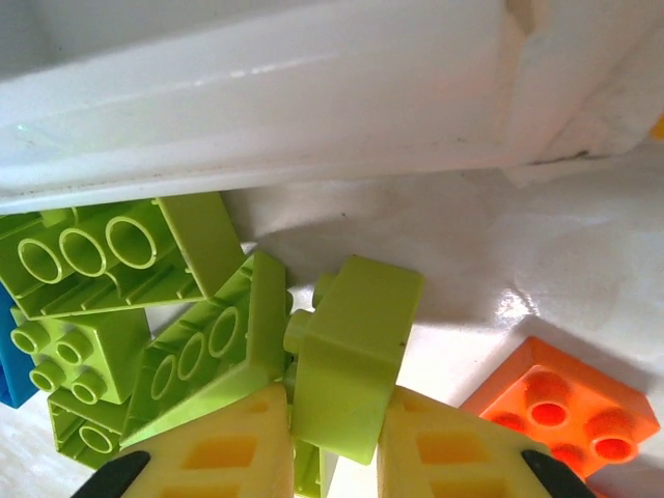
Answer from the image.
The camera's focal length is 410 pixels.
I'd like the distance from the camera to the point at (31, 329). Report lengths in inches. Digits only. 4.6
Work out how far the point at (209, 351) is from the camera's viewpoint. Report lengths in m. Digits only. 0.103
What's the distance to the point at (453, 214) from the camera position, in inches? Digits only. 3.5
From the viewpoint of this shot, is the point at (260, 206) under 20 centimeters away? Yes.
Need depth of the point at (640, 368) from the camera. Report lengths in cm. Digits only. 9.4
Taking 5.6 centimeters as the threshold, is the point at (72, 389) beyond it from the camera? Yes.
